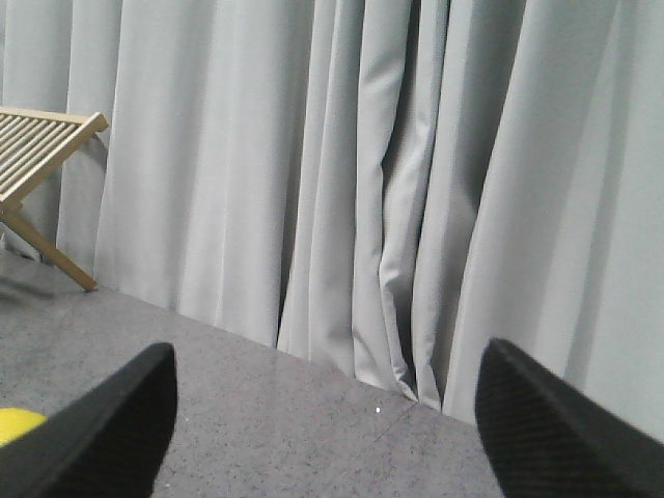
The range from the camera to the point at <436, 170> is 0.52 meters.
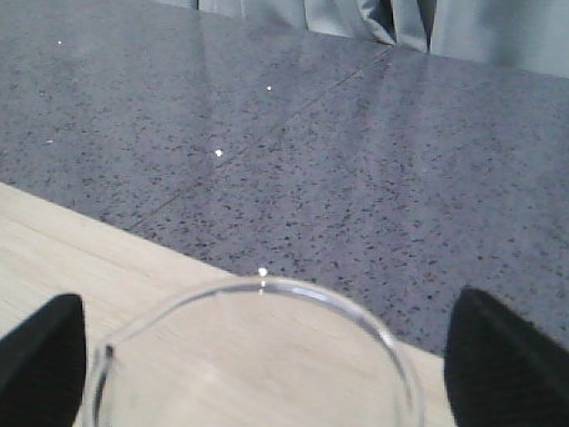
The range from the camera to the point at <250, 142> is 0.33 meters.
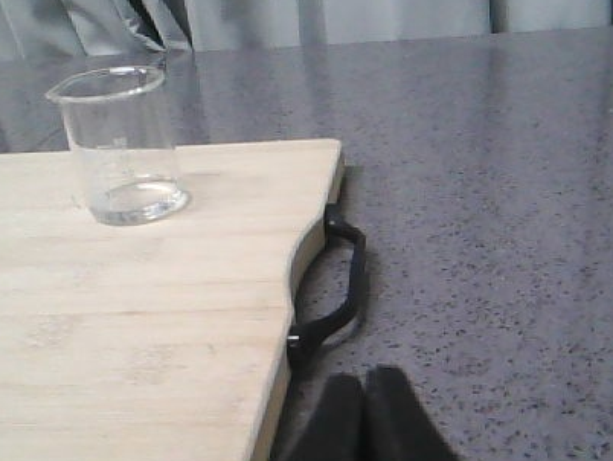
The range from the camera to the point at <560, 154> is 0.41 meters.
